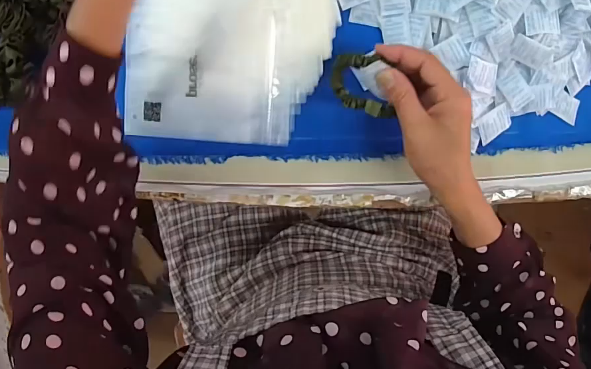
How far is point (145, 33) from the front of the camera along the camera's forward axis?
39.1cm

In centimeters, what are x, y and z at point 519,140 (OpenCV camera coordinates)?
(25.6, -4.0, 41.6)

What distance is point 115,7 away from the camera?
0.248 m

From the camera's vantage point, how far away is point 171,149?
42.8cm

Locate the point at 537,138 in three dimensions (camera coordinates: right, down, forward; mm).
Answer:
(283, -41, 415)

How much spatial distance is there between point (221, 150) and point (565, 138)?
1.326 ft

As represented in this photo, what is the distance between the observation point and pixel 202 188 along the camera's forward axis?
17.08 inches

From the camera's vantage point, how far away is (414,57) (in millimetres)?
320

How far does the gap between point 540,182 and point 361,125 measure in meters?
0.227

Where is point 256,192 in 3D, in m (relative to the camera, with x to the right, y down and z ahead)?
(-0.041, 0.008, 0.430)

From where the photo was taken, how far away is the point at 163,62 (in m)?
0.404

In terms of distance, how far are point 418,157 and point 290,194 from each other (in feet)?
0.488

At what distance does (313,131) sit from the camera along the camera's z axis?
0.418 meters

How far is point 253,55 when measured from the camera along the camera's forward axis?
1.324ft

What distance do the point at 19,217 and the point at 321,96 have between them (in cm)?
30.5

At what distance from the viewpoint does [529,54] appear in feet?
1.209

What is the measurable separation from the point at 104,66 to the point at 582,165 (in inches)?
20.33
